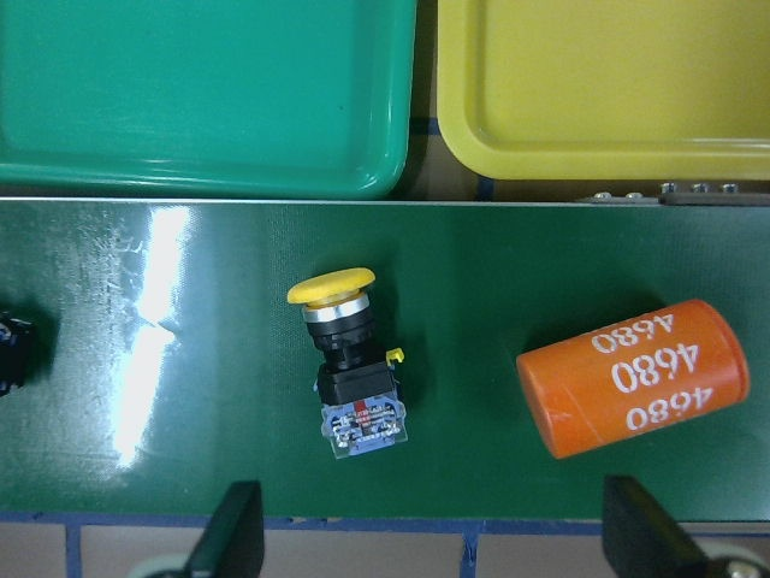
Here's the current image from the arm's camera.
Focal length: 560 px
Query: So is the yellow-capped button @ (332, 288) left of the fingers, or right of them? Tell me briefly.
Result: Confirmed: left.
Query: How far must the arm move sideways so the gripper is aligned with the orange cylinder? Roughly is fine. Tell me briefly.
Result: Approximately 88 mm to the right.
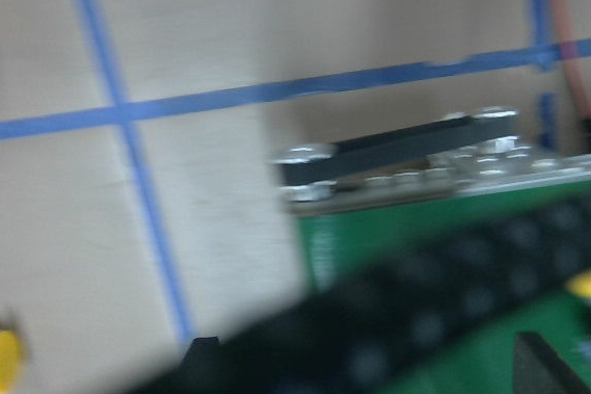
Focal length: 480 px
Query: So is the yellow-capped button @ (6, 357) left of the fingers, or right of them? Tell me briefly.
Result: Confirmed: left.
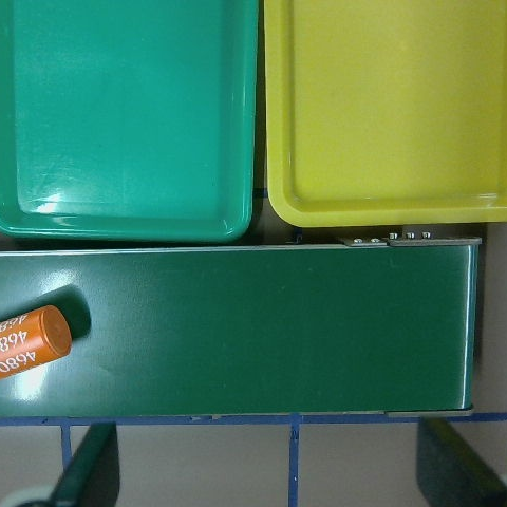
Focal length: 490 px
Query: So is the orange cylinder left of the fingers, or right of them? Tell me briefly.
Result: Confirmed: left.
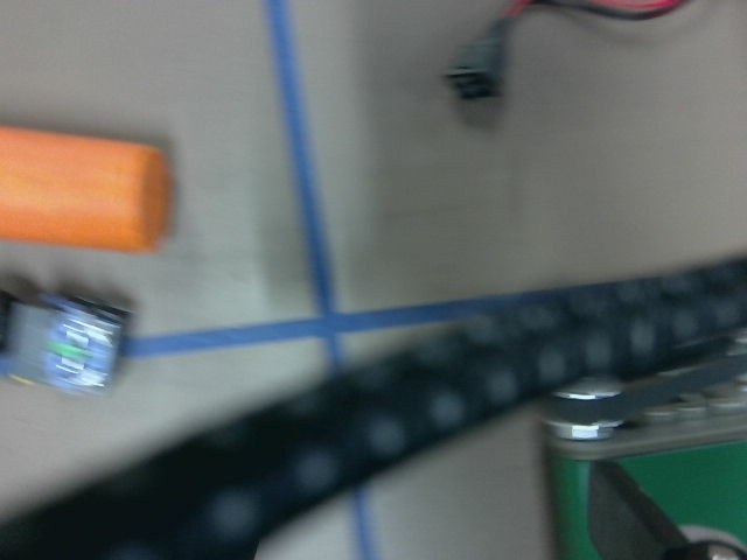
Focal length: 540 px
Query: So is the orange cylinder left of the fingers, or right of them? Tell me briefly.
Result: Confirmed: left.
